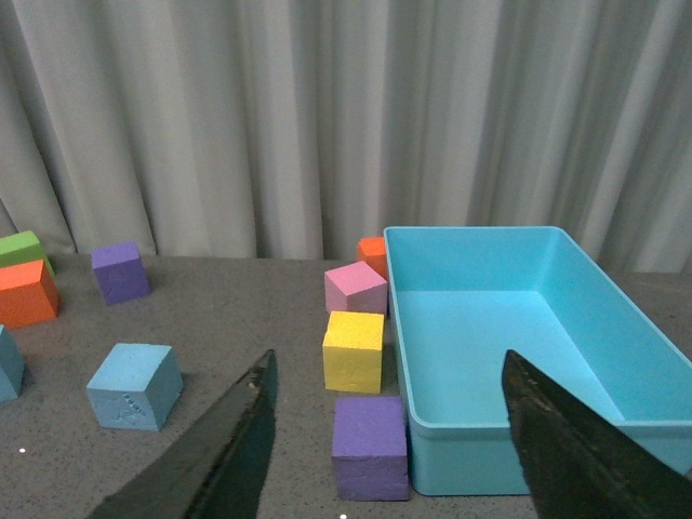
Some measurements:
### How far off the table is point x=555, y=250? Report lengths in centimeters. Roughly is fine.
8 centimetres

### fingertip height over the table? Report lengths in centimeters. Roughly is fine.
29 centimetres

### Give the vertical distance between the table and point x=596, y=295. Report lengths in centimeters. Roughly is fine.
8 centimetres

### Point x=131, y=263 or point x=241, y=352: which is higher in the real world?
Point x=131, y=263

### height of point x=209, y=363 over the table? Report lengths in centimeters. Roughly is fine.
0 centimetres

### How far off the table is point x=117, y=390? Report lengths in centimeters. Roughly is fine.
6 centimetres

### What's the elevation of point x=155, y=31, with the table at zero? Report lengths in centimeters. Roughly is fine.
34 centimetres

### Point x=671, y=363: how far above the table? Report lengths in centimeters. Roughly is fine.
9 centimetres

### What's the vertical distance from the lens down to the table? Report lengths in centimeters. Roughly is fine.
36 centimetres

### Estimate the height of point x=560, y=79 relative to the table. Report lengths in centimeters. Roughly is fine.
28 centimetres

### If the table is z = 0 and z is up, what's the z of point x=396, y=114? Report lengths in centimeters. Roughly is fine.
23 centimetres

